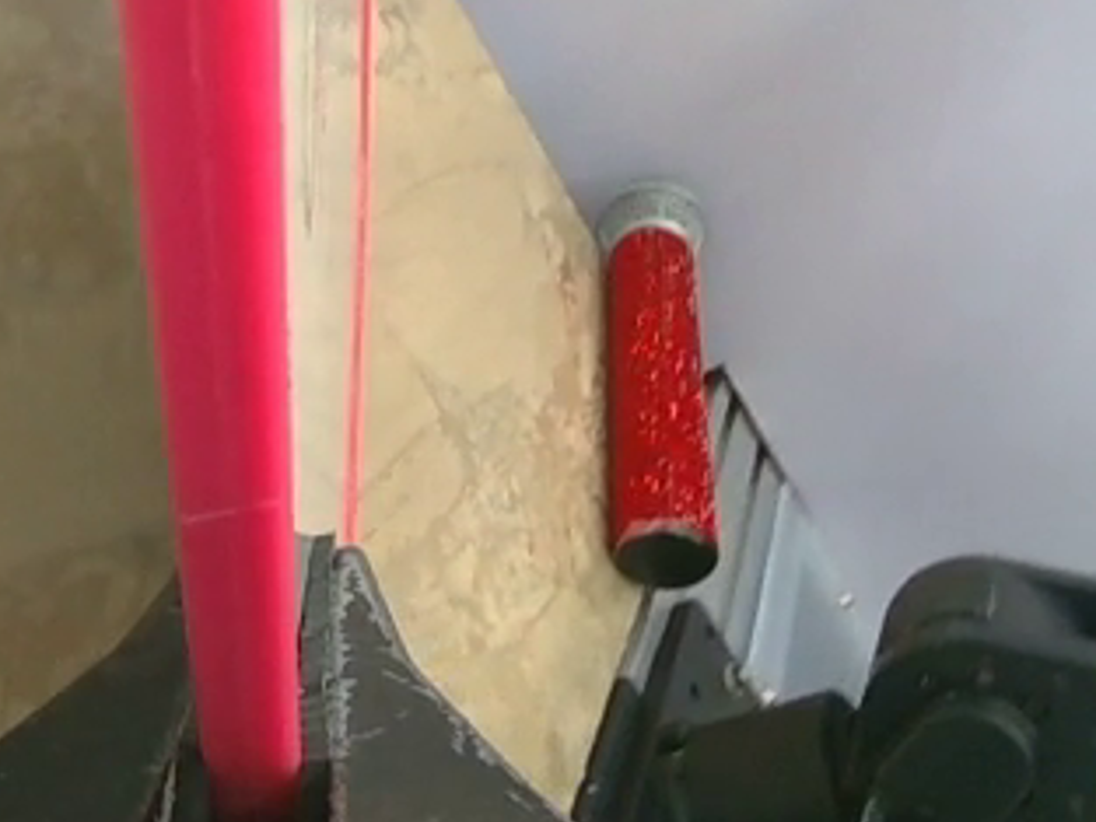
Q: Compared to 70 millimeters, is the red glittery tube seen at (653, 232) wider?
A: No.
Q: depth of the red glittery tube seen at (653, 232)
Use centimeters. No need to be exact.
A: 64 centimeters.
